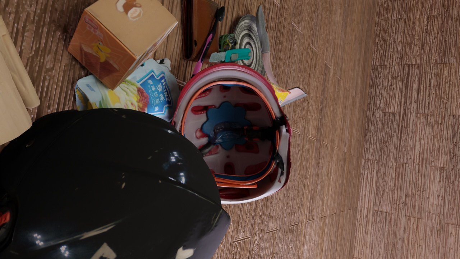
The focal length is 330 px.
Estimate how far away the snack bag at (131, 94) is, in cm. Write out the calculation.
Opposite edges: (76, 81), (179, 94)
True size across the line of sight ≈ 16.0 cm
Size in pixels = sqrt((179 - 76)^2 + (94 - 81)^2) = 104 px
Distance from the camera = focal length * true size / size in pixels = 330 * 16.0 / 104 = 50.8 cm
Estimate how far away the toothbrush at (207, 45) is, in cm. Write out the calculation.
Opposite edges: (222, 6), (196, 73)
True size across the line of sight ≈ 13.7 cm
Size in pixels = sqrt((222 - 196)^2 + (73 - 6)^2) = 72 px
Distance from the camera = focal length * true size / size in pixels = 330 * 13.7 / 72 = 62.8 cm
